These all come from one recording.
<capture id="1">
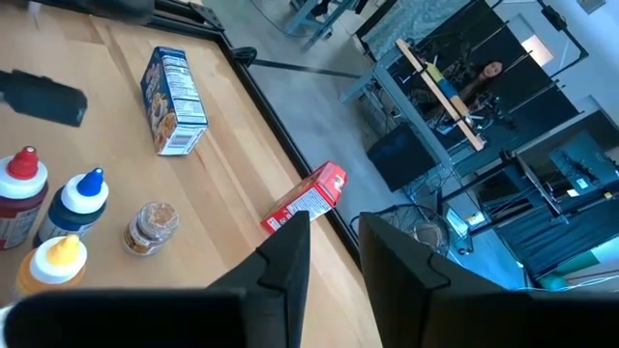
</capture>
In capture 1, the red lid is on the left.
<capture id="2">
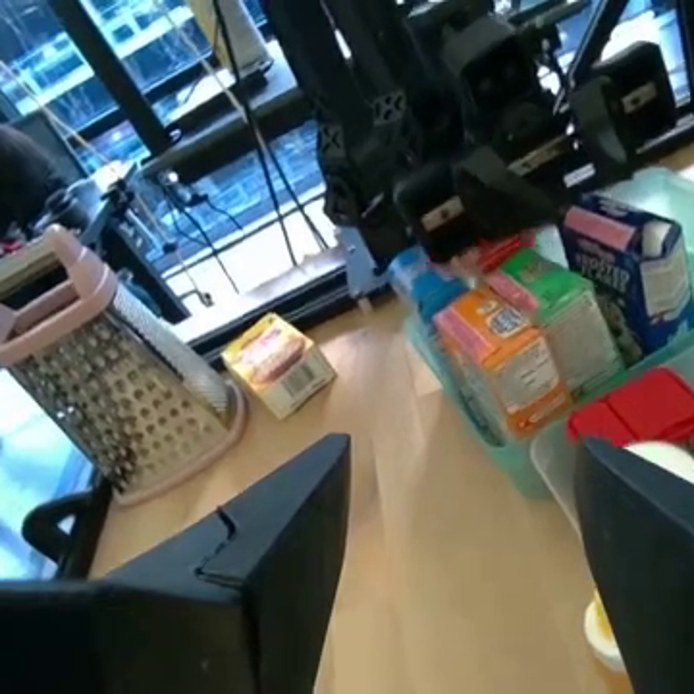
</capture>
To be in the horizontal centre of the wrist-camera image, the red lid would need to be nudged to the left.
